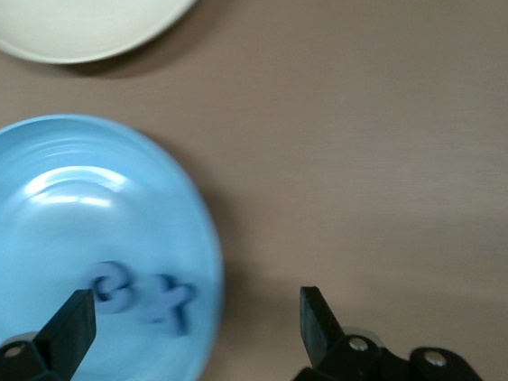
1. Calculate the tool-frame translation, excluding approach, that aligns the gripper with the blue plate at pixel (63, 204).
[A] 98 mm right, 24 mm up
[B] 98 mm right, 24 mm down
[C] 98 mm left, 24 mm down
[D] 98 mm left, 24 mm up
[D] 98 mm left, 24 mm up
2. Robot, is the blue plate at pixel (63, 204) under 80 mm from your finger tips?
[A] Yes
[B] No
[B] No
